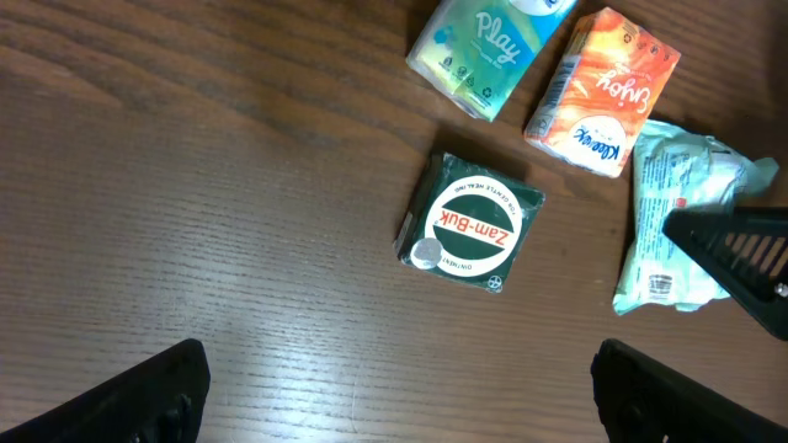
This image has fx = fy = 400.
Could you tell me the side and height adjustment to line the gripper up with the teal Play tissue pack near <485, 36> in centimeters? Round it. 4 cm to the right, 7 cm up
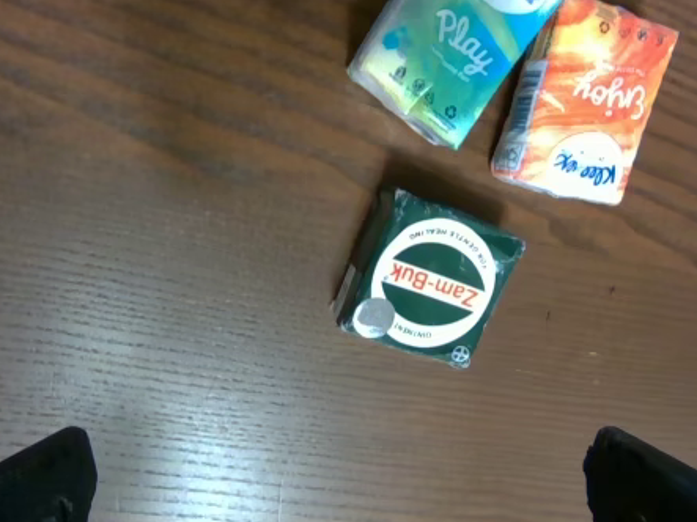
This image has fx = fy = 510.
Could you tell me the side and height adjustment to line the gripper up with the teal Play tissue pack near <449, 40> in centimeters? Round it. 4 cm to the right, 7 cm up
